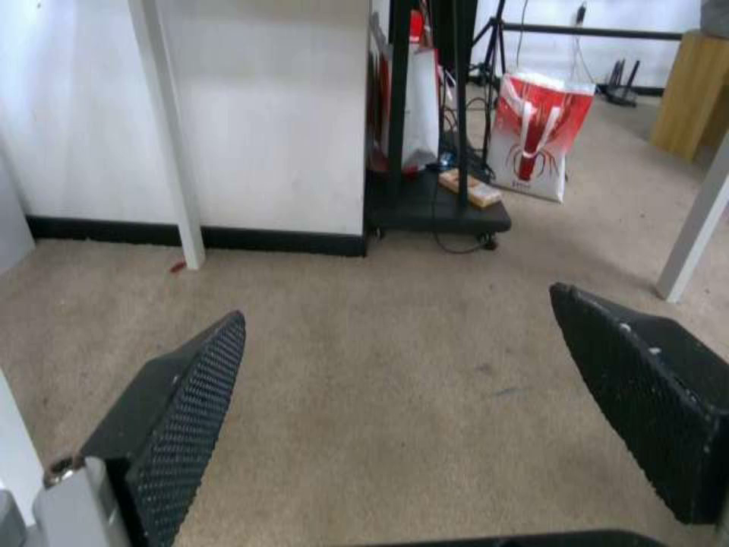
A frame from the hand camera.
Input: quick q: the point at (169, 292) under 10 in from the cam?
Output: No
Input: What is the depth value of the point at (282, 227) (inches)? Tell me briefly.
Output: Estimated at 37 in.
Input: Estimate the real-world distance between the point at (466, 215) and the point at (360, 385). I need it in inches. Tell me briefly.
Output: About 21 in.
